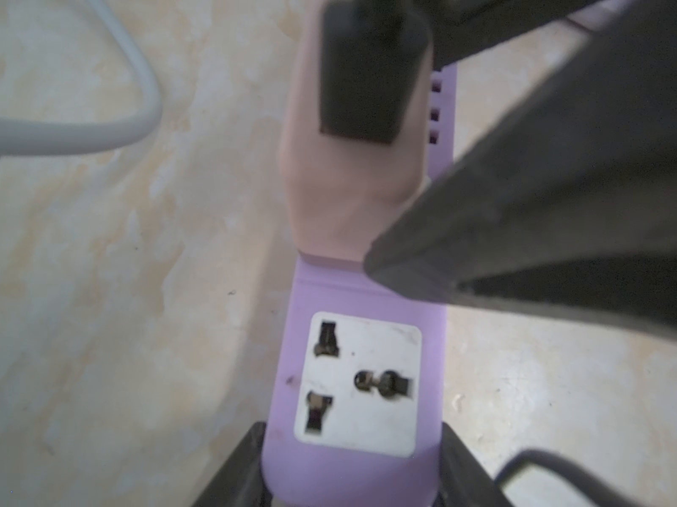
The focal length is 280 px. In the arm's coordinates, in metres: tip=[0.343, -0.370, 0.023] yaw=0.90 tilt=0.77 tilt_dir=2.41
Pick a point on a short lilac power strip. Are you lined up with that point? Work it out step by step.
Short lilac power strip: pixel (316, 476)
Going straight down, the gripper lands at: (336, 419)
Offset right in the image ≈ -0.006 m
Offset up in the image ≈ -0.006 m
Image right, in the arm's axes = (cos(yaw), sin(yaw)) = (cos(0.90), sin(0.90)) = (0.622, 0.783)
Image up, in the arm's axes = (-sin(yaw), cos(yaw)) = (-0.783, 0.622)
Move = offset right * image right + offset up * image up = -0.006 * (0.622, 0.783) + (-0.006) * (-0.783, 0.622) = (0.001, -0.008) m
Target = tip + move = (0.343, -0.370) + (0.001, -0.008) = (0.344, -0.378) m
Distance to move = sqrt(0.001^2 + (-0.008)^2) = 0.008 m
Lined up (within 0.02 m)? 0.008 < 0.02, so yes
